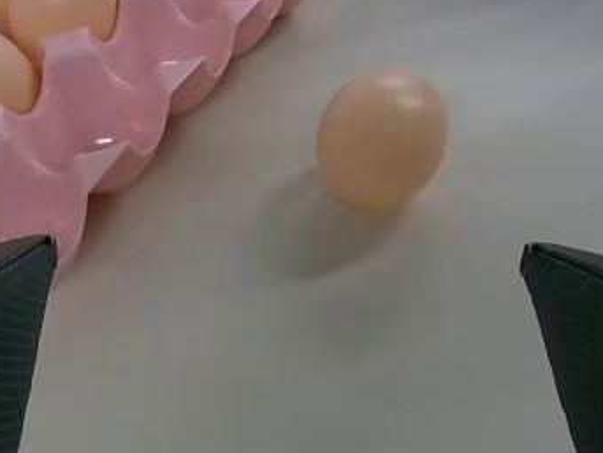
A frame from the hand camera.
### How far is the spot at pixel column 192, row 127 from me, looking through this camera?
(A) 13.9 cm
(B) 23.9 cm
B

### Find out if the spot at pixel column 287, row 188 is farther than 15 cm from the camera
(A) Yes
(B) No
A

### Please report the distance between the lens and the spot at pixel column 433, row 16.
(A) 14.9 cm
(B) 28.5 cm
B

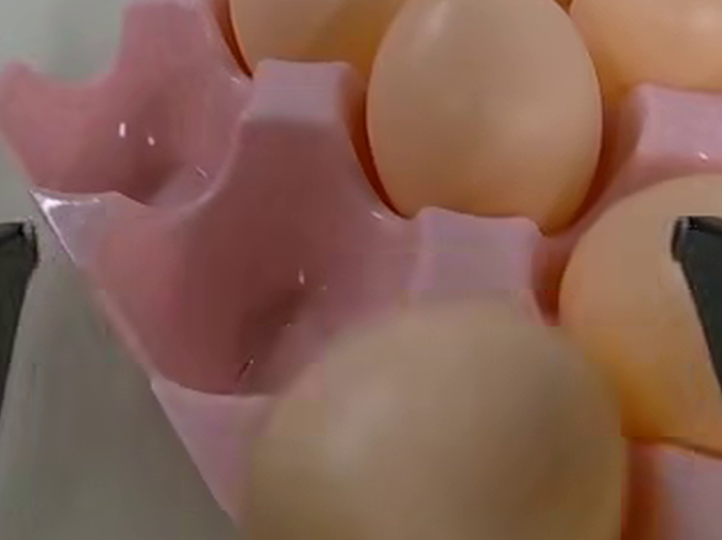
### How far is the spot at pixel column 670, row 456 from me, looking through this camera?
(A) 2.3 cm
(B) 10.6 cm
(C) 4.9 cm
B

### Find out if the spot at pixel column 532, row 290 is farther than 25 cm from the camera
(A) No
(B) Yes
A

### Please report the distance between the lens and the spot at pixel column 327, row 527.
(A) 9.6 cm
(B) 15.9 cm
A

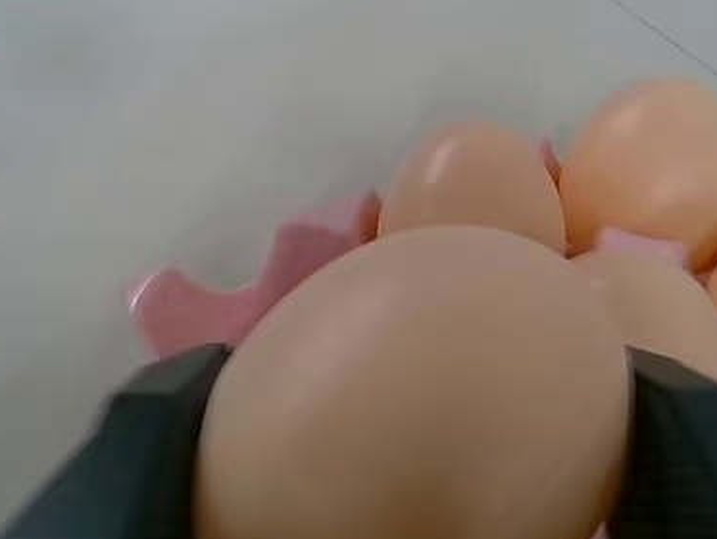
### How far is the spot at pixel column 708, row 133 from me, looking through this camera?
(A) 24.9 cm
(B) 15.2 cm
B

### Find out if the spot at pixel column 716, row 260 is farther than 8.5 cm from the camera
(A) Yes
(B) No
A

### Please report the distance between the lens and the spot at pixel column 593, row 453.
(A) 7.4 cm
(B) 16.2 cm
A

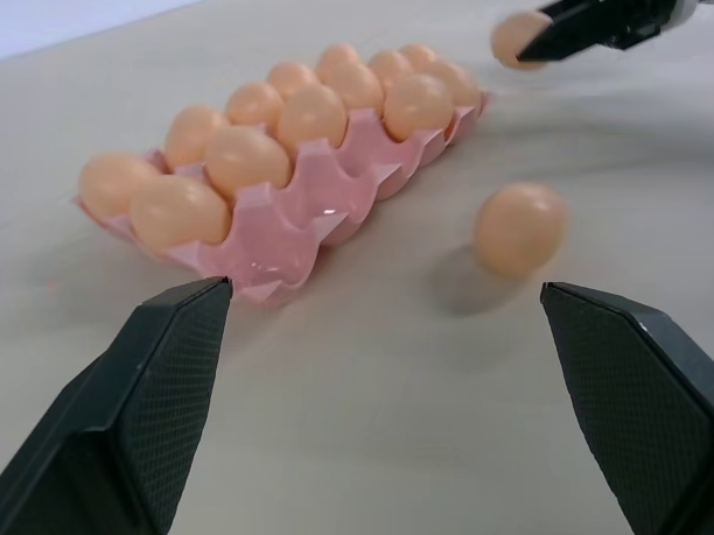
### How far is the spot at pixel column 288, row 245 from me, looking through this camera?
(A) 19.1 cm
(B) 9.0 cm
(C) 4.2 cm
A

### Find out if the spot at pixel column 602, row 389 is farther than 4.8 cm from the camera
(A) No
(B) Yes
B

### Please report the distance between the lens and the spot at pixel column 53, row 416.
(A) 2.9 cm
(B) 11.8 cm
(C) 23.9 cm
(D) 5.8 cm
D

